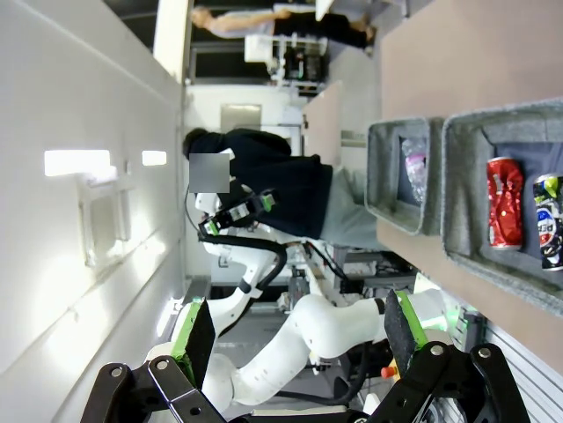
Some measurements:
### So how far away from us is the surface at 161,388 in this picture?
Close to 8.4 centimetres.

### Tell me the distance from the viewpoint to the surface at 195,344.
It's about 11.9 centimetres away.

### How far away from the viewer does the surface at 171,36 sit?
Around 538.4 centimetres.

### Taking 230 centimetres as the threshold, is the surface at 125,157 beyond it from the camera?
Yes.

